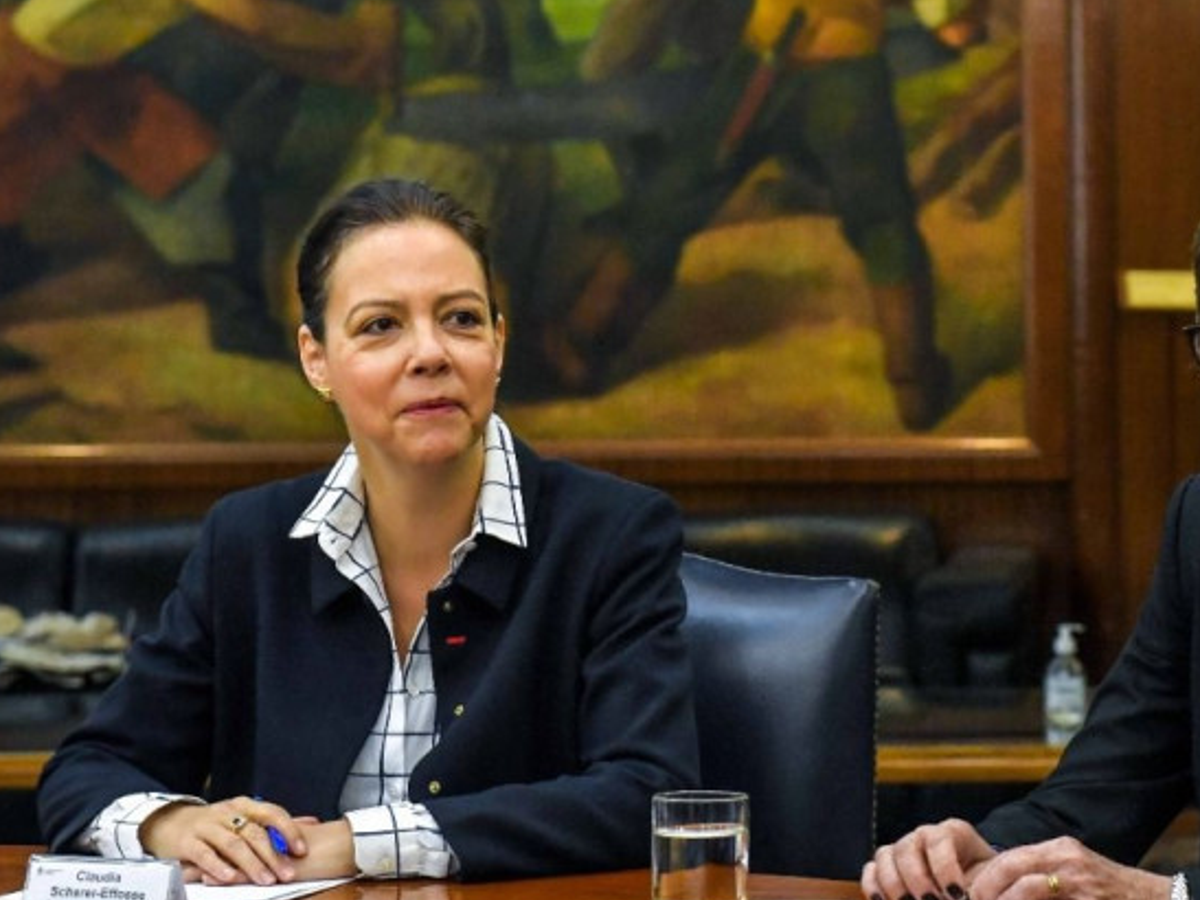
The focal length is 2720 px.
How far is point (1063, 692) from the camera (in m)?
5.535
